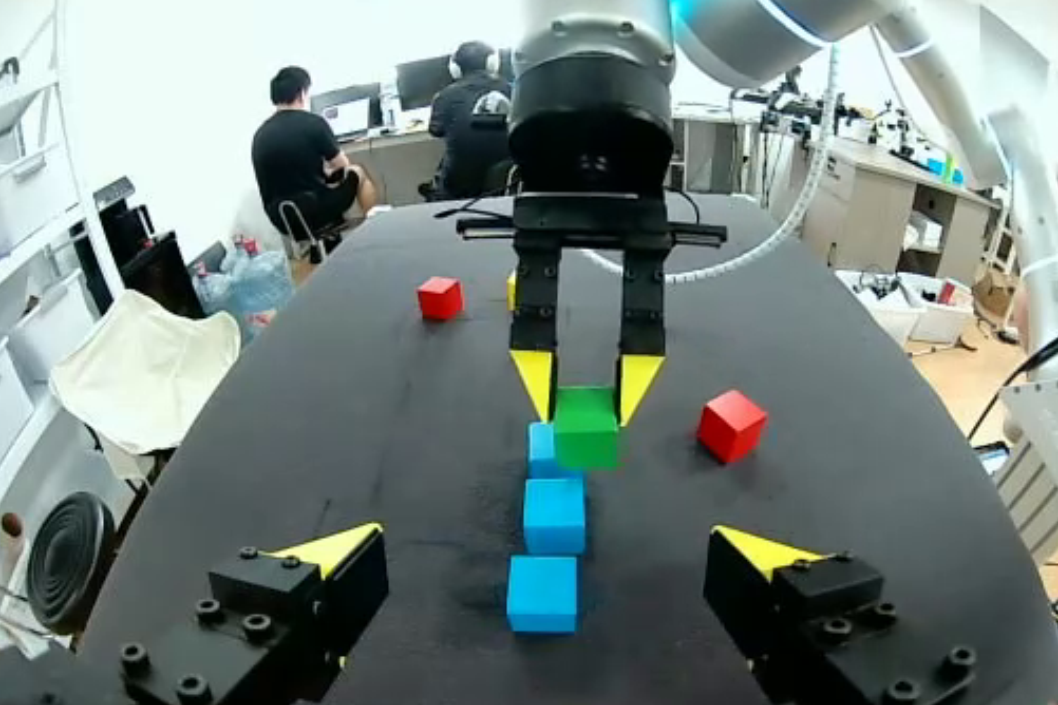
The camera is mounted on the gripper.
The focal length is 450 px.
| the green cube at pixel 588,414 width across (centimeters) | 3 |
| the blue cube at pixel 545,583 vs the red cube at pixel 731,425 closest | blue cube |
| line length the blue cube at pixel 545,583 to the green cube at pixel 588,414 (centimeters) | 8 |
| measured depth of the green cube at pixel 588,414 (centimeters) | 21 |
